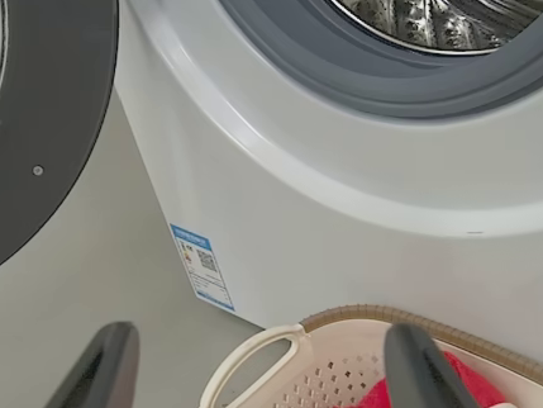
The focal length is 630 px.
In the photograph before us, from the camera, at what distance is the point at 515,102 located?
370mm

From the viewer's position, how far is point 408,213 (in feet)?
1.500

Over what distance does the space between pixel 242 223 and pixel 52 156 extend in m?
0.187

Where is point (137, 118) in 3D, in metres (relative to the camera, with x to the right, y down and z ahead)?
(-0.134, -0.085, 0.618)

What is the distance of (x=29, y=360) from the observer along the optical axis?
747 mm

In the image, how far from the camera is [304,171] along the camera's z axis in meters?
0.510

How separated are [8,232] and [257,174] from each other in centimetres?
21.3

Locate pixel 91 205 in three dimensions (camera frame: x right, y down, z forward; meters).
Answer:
(-0.301, 0.004, 1.024)

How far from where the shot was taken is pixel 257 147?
524mm

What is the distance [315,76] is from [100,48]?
17.5cm

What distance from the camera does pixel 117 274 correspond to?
2.812 ft

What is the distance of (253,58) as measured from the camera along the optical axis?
48.7cm

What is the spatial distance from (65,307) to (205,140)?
394 millimetres

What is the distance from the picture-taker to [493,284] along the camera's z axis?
1.393 feet

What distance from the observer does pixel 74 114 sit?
50.0 centimetres

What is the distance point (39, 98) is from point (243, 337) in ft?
1.189

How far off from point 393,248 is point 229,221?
191 millimetres

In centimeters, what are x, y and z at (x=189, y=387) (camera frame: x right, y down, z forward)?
(-8.9, 19.9, 66.0)
